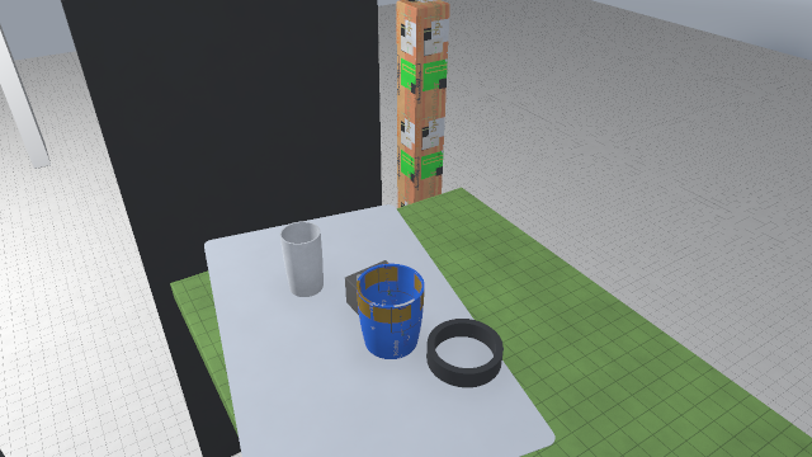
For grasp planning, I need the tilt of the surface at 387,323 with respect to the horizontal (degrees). approx. 88 deg
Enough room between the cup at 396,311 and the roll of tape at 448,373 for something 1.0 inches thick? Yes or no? no
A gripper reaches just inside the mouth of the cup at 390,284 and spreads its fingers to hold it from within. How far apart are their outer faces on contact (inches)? approx. 3.0 inches
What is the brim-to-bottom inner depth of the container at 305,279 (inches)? approx. 3.6 inches
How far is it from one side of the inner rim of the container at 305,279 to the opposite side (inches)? approx. 2.0 inches
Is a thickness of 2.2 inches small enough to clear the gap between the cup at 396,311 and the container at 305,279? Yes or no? yes
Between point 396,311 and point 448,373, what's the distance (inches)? approx. 3.8 inches
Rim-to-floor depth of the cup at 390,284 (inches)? approx. 3.4 inches
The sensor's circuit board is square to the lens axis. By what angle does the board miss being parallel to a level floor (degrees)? approx. 56 deg
